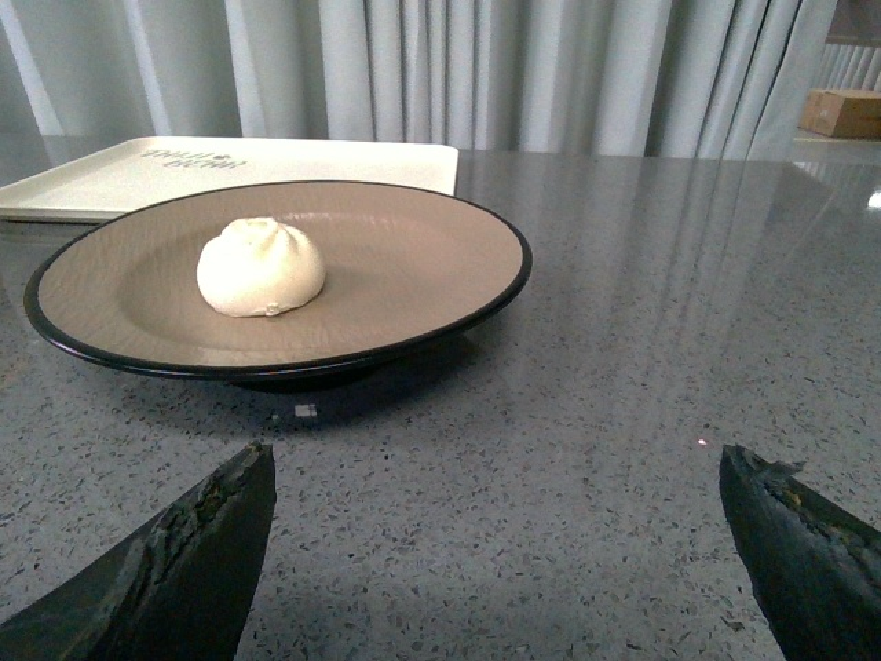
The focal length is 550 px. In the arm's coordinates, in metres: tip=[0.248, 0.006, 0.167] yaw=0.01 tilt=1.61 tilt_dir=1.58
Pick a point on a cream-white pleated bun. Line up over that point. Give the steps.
Cream-white pleated bun: at (262, 269)
Going straight down, the gripper lands: below the picture
Gap right in the picture ≈ -0.087 m
Gap up in the picture ≈ 0.148 m
Picture right, in the arm's axes = (cos(yaw), sin(yaw)) = (cos(0.01), sin(0.01)) = (1.000, 0.010)
Picture up, in the arm's axes = (-sin(yaw), cos(yaw)) = (-0.010, 1.000)
Move = gap right × picture right + gap up × picture up = -0.087 × (1.000, 0.010) + 0.148 × (-0.010, 1.000) = (-0.088, 0.147) m
New position = tip + move = (0.248, 0.006) + (-0.088, 0.147) = (0.160, 0.153) m
Length of the move = √((-0.088)² + 0.147²) = 0.171 m
Lined up to begin with (within 0.02 m)? 0.171 ≥ 0.02, so no
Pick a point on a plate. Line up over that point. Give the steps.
Plate: at (423, 262)
Going straight down, the gripper lands: below the picture
Gap right in the picture ≈ -0.019 m
Gap up in the picture ≈ 0.208 m
Picture right, in the arm's axes = (cos(yaw), sin(yaw)) = (cos(0.01), sin(0.01)) = (1.000, 0.010)
Picture up, in the arm's axes = (-sin(yaw), cos(yaw)) = (-0.010, 1.000)
Move = gap right × picture right + gap up × picture up = -0.019 × (1.000, 0.010) + 0.208 × (-0.010, 1.000) = (-0.021, 0.208) m
New position = tip + move = (0.248, 0.006) + (-0.021, 0.208) = (0.227, 0.214) m
Length of the move = √((-0.021)² + 0.208²) = 0.209 m
Lined up to begin with (within 0.02 m)? 0.209 ≥ 0.02, so no
